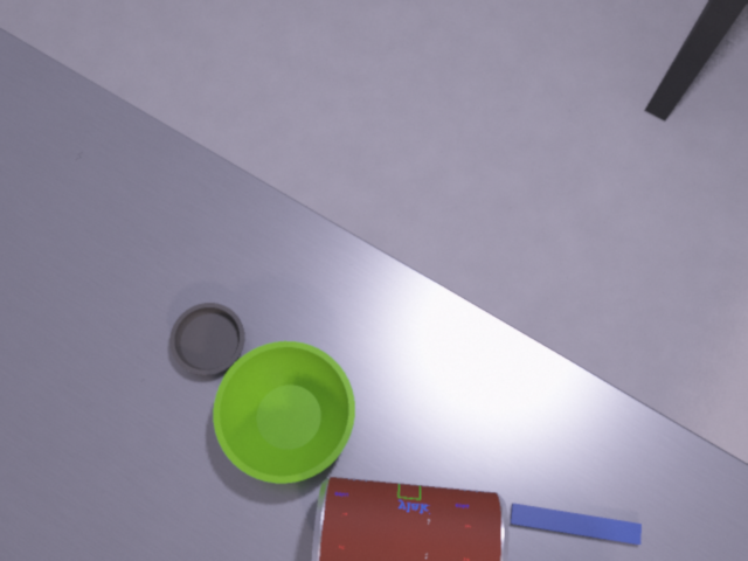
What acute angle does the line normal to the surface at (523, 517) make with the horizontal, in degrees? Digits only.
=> 90
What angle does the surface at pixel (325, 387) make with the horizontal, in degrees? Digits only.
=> 52
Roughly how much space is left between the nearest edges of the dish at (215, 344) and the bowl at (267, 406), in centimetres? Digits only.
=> 1.7
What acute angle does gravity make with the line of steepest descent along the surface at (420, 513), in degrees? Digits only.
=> 66
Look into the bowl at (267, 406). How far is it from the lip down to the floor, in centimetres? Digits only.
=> 3.0
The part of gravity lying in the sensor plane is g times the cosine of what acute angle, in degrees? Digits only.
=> 70
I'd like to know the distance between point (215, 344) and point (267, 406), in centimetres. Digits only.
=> 6.3
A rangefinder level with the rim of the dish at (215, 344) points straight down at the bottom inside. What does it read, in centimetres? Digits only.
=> 0.8
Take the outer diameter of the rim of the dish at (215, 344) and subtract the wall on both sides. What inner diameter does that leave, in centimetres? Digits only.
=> 4.9
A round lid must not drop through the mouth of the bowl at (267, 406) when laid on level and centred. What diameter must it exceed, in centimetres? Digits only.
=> 9.0
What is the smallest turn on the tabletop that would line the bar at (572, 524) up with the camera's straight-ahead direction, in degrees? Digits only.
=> 82
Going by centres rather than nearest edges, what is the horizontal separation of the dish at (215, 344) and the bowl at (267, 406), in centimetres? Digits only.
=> 8.5
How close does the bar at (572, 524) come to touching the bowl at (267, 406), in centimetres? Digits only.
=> 12.6
